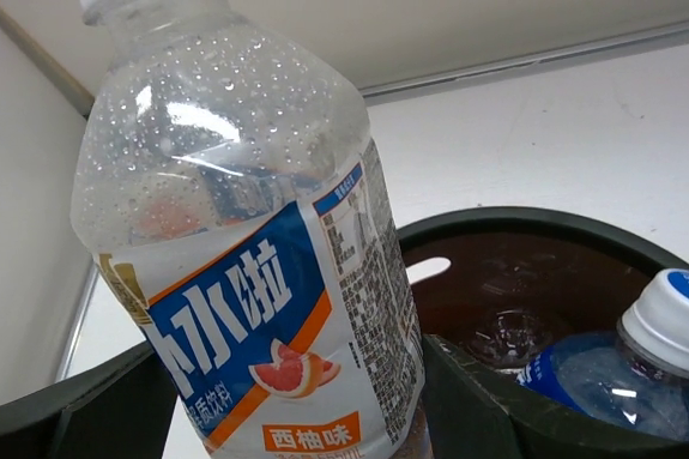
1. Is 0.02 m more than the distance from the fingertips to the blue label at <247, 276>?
No
